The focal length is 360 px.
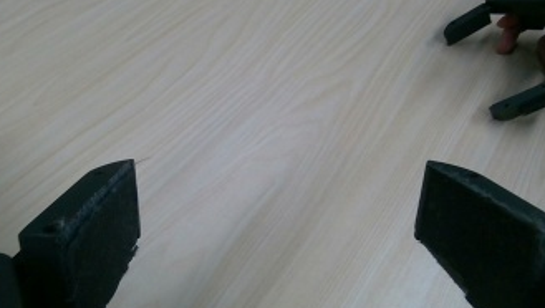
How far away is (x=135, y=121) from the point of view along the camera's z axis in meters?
0.280

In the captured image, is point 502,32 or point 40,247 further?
point 502,32

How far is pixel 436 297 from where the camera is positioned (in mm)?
239

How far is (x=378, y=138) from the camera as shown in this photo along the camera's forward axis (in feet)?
0.983

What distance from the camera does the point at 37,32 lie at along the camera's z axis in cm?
31.8

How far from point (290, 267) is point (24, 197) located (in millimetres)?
189

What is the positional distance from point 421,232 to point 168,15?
330 millimetres

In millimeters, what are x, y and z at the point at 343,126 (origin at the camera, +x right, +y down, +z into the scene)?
(58, -22, 302)

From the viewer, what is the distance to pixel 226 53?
331 millimetres

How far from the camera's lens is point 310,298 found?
0.748ft

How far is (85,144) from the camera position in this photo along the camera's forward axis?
0.865 feet

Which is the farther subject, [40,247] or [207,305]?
[207,305]

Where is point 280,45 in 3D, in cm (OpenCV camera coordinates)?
(0.7, -10.3, 34.5)

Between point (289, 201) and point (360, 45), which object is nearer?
point (289, 201)

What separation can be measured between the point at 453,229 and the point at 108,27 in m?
0.345

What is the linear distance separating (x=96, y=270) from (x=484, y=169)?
30.4cm

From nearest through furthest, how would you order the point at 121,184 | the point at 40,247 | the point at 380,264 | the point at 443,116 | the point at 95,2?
the point at 40,247 < the point at 121,184 < the point at 380,264 < the point at 443,116 < the point at 95,2

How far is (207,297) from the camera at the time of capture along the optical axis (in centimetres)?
22.0

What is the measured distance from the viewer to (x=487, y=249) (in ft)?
0.253

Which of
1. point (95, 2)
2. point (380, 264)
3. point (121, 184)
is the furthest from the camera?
point (95, 2)

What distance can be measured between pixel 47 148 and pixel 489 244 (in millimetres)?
281

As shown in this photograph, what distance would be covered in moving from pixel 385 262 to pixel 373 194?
0.050 m

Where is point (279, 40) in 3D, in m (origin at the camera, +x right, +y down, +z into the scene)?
(0.006, -0.109, 0.348)
